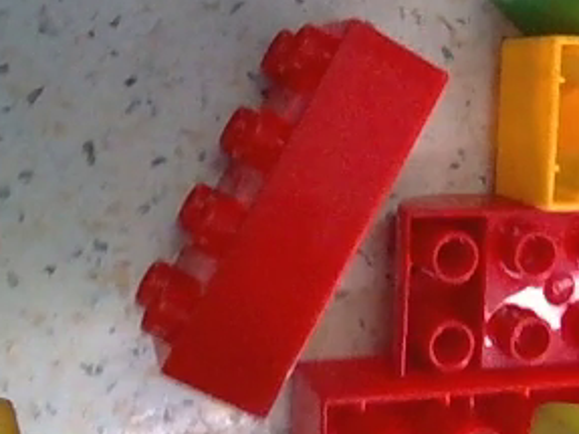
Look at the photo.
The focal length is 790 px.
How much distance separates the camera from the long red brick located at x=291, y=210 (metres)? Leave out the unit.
0.123
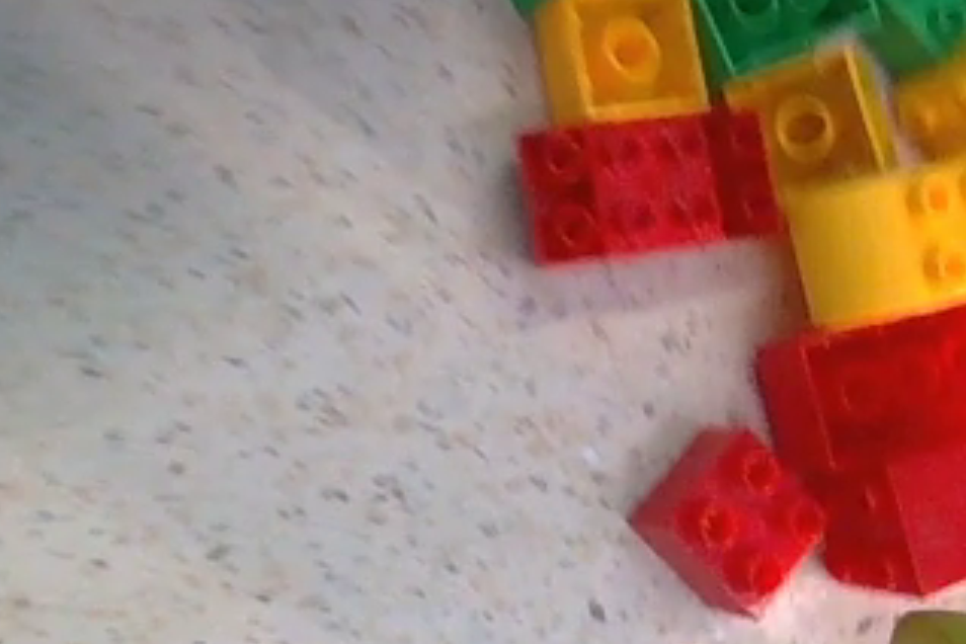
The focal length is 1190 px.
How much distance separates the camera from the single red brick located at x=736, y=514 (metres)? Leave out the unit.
0.265
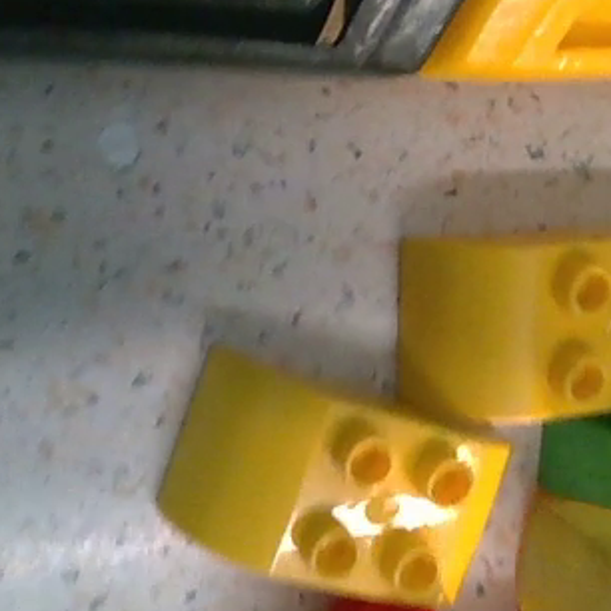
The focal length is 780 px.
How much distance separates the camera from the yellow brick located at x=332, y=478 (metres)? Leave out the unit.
0.126
